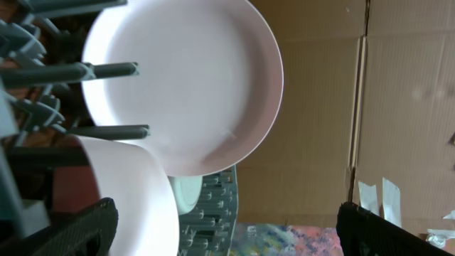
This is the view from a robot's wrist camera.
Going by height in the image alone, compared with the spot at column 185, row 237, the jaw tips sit higher.
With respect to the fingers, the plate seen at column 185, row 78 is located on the left.
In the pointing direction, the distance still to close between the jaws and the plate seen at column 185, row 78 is 15.8 centimeters.
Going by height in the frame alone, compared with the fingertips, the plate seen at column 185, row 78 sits higher.
